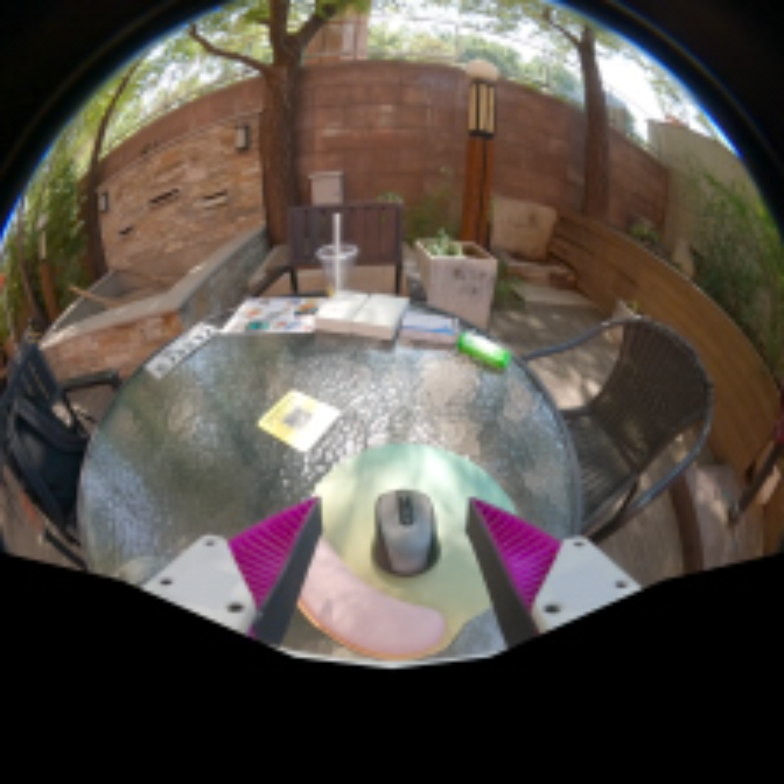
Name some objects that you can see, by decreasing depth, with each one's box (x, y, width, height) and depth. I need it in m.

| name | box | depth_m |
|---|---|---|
| white planter box | [308, 172, 35, 31] | 2.548 |
| white planter box | [413, 242, 84, 87] | 1.706 |
| colorful magazine | [224, 298, 102, 38] | 0.608 |
| clear plastic cup | [315, 245, 42, 53] | 0.580 |
| open book | [315, 290, 95, 50] | 0.553 |
| green bottle | [458, 332, 53, 39] | 0.499 |
| yellow paper card | [259, 392, 81, 60] | 0.395 |
| gray computer mouse | [371, 490, 67, 88] | 0.241 |
| green mouse pad | [315, 444, 199, 200] | 0.234 |

